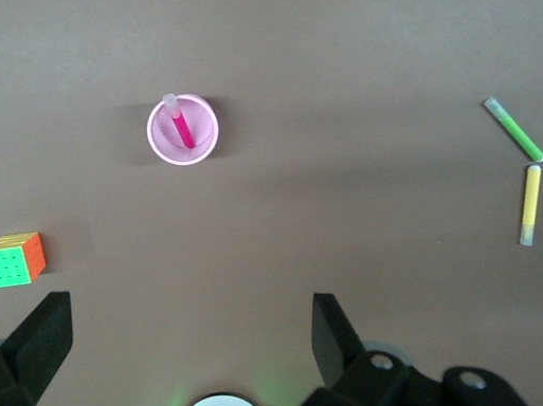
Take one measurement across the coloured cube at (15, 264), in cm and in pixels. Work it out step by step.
True span ≈ 8.0 cm
Edges: (9, 234), (19, 284)
Span in the image = √((19 - 9)² + (284 - 234)²) = 51 px
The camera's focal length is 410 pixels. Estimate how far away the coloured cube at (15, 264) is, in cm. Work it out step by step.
Distance from the camera = focal length · true span / span in the image = 410 · 8.0 / 51 = 64.3 cm
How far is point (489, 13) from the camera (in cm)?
58.6
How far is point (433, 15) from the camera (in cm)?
58.6
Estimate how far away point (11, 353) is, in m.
0.114
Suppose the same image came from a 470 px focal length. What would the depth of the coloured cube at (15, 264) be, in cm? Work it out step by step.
Distance from the camera = focal length · true span / span in the image = 470 · 8.0 / 51 = 73.7 cm
